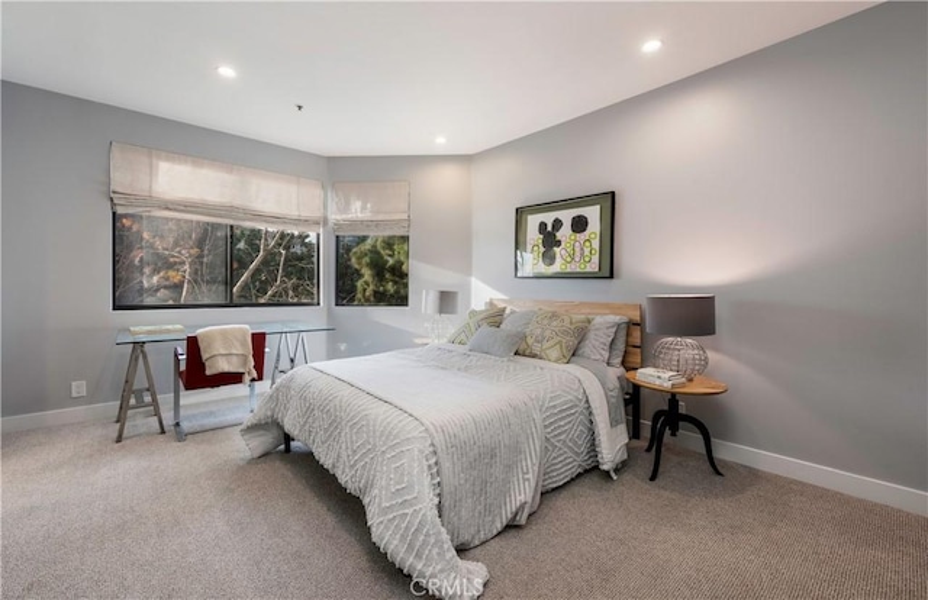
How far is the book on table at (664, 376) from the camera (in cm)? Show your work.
Endpoints: (635, 372), (685, 382)
True size ~ 31.2 cm
Apparent size = sqrt((685 - 635)**2 + (382 - 372)**2) = 51 px
Focal length ~ 400 px
Distance from the camera = focal length * true size / apparent size = 400 * 31.2 / 51 = 244.7 cm
